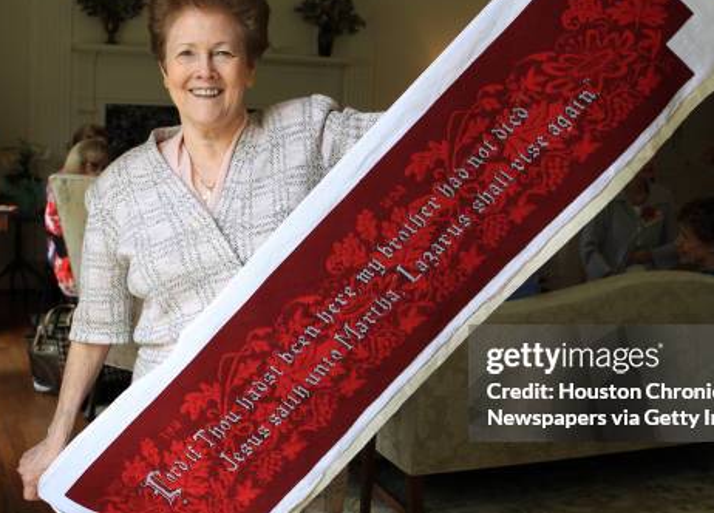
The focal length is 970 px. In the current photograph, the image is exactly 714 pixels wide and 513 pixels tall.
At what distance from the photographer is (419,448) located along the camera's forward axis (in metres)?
2.87

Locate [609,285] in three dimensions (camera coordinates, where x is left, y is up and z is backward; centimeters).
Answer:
(-78, -9, -295)

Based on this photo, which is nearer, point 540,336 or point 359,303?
point 359,303

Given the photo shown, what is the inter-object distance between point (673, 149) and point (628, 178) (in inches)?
307

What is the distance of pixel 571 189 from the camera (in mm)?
1458

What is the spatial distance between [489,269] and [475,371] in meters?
1.48

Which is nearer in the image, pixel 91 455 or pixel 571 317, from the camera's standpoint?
pixel 91 455

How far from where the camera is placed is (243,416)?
1.48 meters

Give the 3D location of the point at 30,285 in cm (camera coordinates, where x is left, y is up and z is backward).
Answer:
(242, -21, -725)

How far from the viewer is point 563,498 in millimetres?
3331

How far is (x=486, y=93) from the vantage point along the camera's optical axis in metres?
1.44

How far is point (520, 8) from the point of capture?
1438 millimetres

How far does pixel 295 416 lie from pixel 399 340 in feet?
0.65

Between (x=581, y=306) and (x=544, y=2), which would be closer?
(x=544, y=2)

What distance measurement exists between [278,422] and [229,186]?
369 mm

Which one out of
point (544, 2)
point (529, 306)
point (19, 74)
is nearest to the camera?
point (544, 2)

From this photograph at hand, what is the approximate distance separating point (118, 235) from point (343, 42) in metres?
7.03

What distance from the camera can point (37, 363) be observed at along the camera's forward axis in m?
4.51

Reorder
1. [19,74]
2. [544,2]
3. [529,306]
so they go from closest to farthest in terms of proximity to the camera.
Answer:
[544,2] < [529,306] < [19,74]

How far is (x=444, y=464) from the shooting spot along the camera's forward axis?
293 centimetres

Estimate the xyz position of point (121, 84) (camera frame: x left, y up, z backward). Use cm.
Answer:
(182, 133, -755)

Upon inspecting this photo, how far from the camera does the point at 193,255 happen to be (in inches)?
56.6

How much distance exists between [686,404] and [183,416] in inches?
95.7
